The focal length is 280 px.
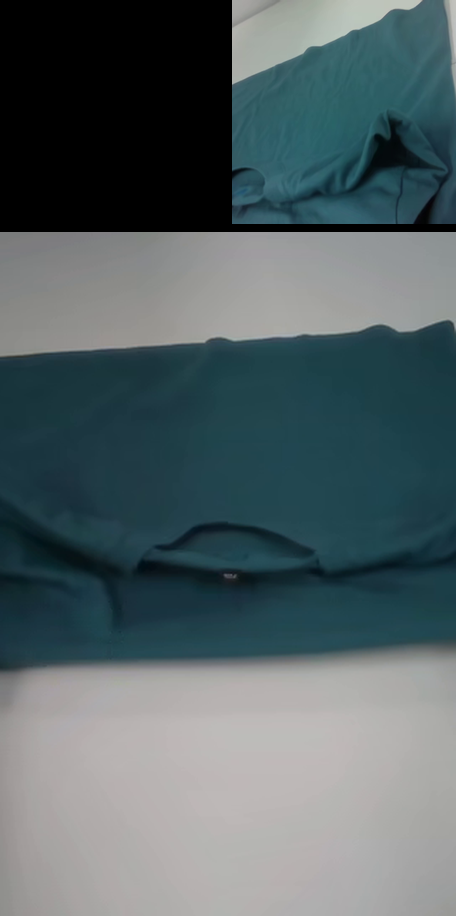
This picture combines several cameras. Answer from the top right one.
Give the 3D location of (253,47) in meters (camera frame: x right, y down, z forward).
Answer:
(-0.248, -0.177, 0.776)

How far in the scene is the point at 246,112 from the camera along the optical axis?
52.4 centimetres

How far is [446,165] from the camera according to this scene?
253mm

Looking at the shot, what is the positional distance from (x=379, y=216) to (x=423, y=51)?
0.760 feet

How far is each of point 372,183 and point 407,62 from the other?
18.4 centimetres

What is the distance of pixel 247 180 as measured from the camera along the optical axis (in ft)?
1.257

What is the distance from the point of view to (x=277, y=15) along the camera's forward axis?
875mm

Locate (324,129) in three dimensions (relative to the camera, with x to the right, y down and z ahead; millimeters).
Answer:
(-26, 23, 374)

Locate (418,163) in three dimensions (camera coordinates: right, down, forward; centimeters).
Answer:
(7.0, 4.8, 26.9)

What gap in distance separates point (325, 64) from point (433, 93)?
233mm

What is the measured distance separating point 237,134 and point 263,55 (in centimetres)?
27.5

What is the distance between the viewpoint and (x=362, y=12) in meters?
0.575

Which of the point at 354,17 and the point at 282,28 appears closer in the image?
the point at 354,17

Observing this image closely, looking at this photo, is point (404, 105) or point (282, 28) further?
point (282, 28)

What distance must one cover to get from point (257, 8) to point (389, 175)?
0.910 meters

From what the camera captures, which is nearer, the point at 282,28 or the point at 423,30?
the point at 423,30

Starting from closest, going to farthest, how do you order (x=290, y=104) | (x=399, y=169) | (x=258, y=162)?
1. (x=399, y=169)
2. (x=258, y=162)
3. (x=290, y=104)

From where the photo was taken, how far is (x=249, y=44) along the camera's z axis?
818 millimetres

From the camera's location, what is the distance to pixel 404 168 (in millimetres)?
269

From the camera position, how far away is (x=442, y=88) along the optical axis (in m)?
0.319

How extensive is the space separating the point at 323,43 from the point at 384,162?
345 mm

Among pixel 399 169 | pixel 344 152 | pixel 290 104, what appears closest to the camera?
pixel 399 169

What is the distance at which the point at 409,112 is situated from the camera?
12.46 inches
